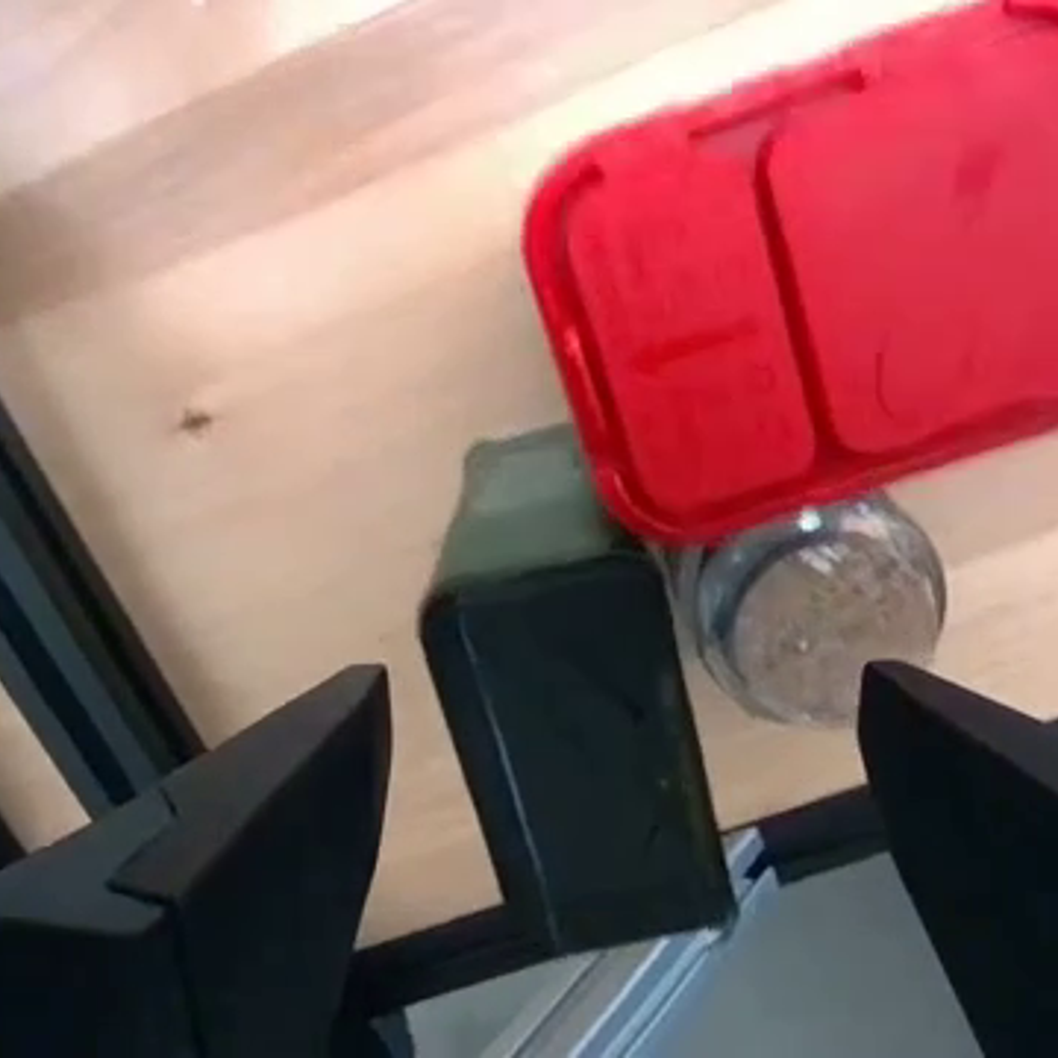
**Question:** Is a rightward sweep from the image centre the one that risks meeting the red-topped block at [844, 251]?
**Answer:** yes

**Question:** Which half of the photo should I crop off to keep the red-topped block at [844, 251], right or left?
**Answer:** left

